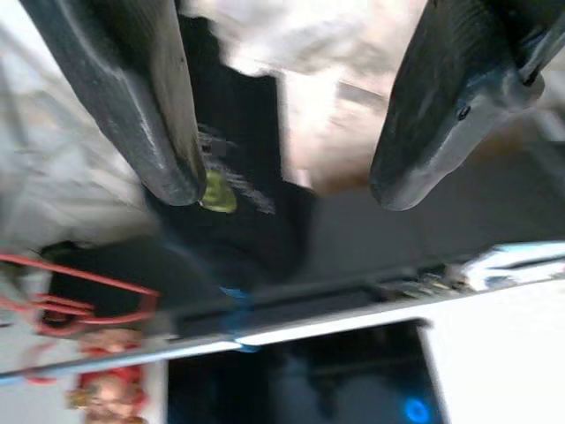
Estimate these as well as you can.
The surface at 348,57 is at a depth of 1.070 metres.
In camera coordinates, the surface at 382,199 has a depth of 0.099 metres.
From the viewpoint of this photo, the surface at 519,252 is 1.067 metres away.
The z-distance from the camera to the surface at 455,102 is 0.061 metres.
The depth of the surface at 288,23 is 0.947 metres.
